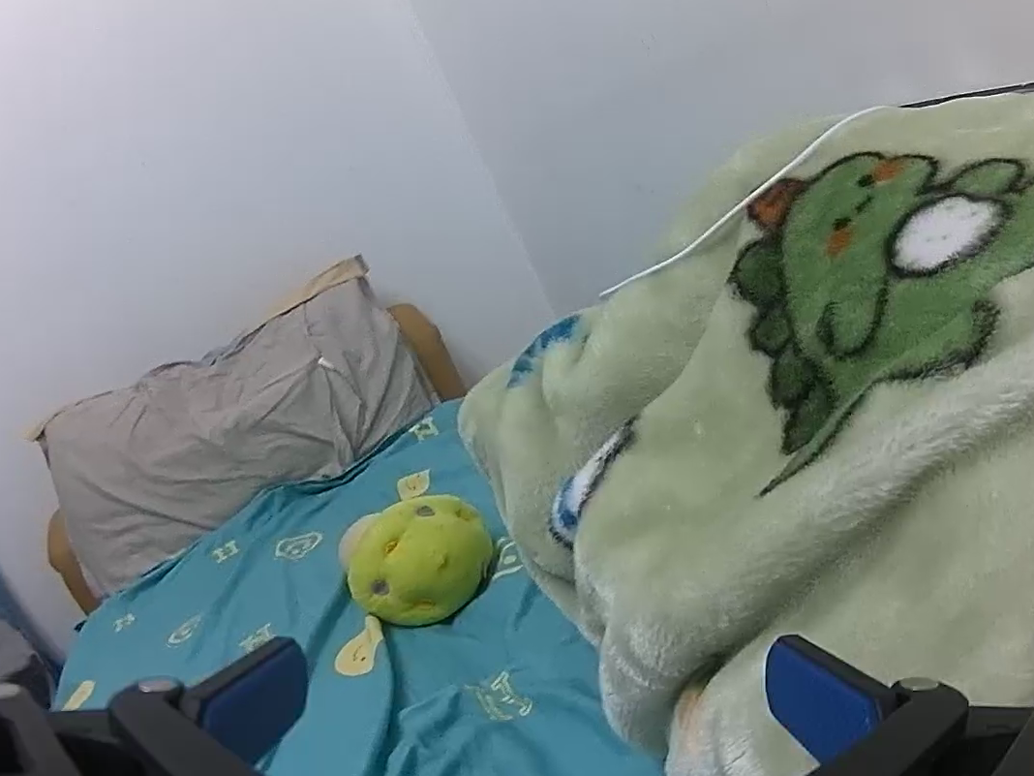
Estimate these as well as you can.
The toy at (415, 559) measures 13.5 cm across.
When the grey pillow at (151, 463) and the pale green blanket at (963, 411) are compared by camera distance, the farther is the grey pillow.
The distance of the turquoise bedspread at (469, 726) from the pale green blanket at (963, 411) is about 39.4 cm.
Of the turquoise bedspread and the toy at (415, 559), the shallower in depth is the turquoise bedspread.
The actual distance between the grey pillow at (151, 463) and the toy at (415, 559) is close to 66.2 cm.
